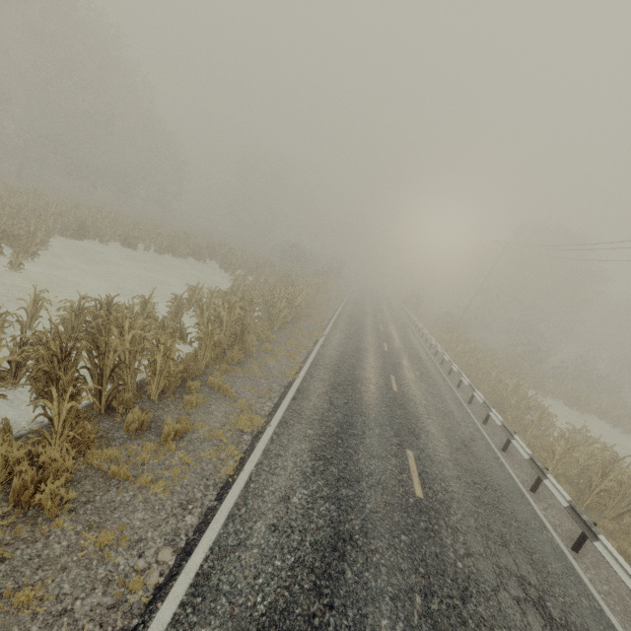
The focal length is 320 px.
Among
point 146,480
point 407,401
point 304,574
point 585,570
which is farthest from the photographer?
point 407,401

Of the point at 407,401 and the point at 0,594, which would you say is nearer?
the point at 0,594

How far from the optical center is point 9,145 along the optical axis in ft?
97.4

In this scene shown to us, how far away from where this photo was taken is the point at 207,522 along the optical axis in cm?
484

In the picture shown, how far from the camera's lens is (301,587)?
430 centimetres

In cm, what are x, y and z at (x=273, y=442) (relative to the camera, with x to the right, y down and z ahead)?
(-94, 285, 711)

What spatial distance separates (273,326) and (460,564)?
12.0 metres

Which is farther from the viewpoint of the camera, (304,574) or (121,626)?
(304,574)

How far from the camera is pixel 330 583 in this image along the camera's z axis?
4480 mm

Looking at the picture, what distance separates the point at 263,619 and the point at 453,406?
1167 centimetres

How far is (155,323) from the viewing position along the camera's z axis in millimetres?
9703

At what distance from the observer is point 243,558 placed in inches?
175

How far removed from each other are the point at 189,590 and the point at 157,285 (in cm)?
1699

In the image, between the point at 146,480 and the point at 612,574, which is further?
the point at 612,574

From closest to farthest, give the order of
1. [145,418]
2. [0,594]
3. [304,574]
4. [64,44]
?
[0,594] < [304,574] < [145,418] < [64,44]

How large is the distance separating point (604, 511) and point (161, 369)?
14189 millimetres

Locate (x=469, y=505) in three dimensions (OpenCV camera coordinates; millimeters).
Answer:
(3574, 4397, 7309)

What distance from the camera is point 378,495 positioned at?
21.4ft

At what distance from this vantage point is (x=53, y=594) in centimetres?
354

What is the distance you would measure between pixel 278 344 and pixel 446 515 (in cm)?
881

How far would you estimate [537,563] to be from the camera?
251 inches
